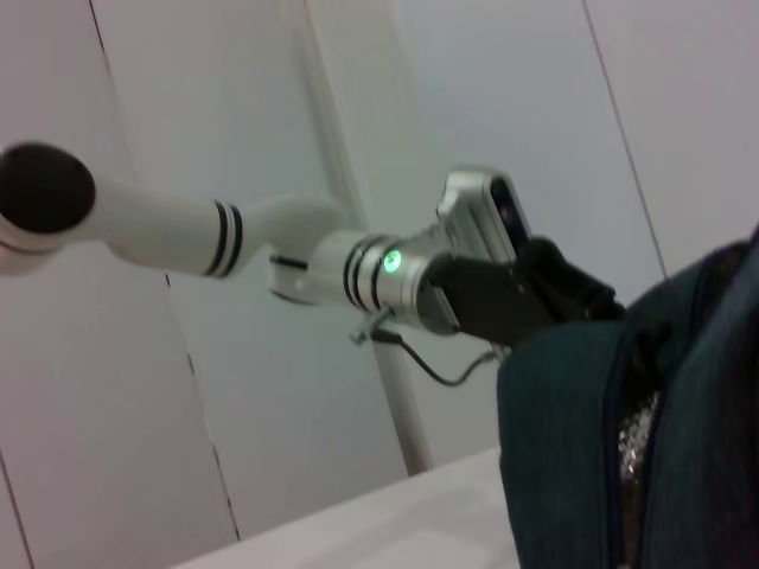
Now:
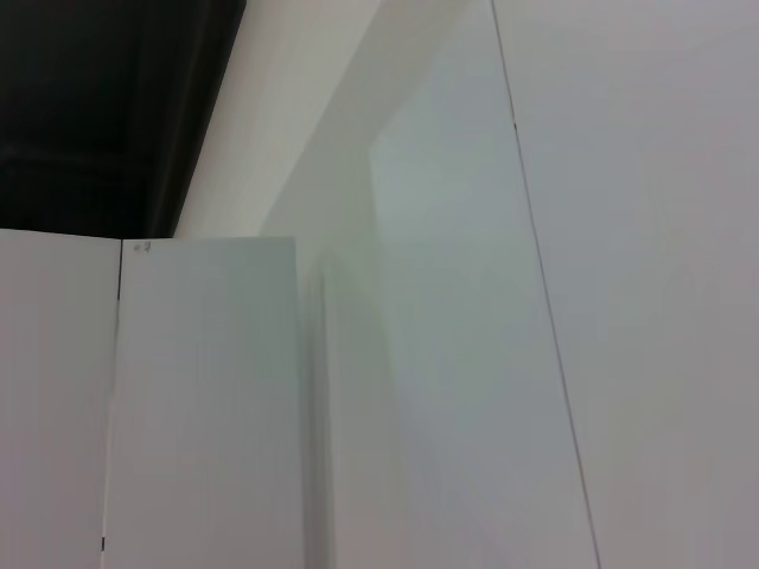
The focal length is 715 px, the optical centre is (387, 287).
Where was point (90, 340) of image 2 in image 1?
[87, 78]
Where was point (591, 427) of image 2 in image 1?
[612, 24]
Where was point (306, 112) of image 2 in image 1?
out of view
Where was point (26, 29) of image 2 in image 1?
out of view
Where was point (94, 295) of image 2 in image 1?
[74, 31]
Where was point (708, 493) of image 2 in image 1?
[722, 47]
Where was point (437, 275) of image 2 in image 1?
out of view
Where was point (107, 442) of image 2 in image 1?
[137, 171]
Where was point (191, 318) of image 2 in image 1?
[178, 38]
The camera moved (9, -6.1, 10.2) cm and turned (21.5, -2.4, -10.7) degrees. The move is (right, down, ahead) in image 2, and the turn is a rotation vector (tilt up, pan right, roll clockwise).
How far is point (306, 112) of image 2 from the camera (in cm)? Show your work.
Same point in image 1: out of view, so can't triangulate
Estimated depth ≈ 154.8 cm
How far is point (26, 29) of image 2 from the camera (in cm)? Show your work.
Same point in image 1: out of view, so can't triangulate
Estimated depth ≈ 324.9 cm
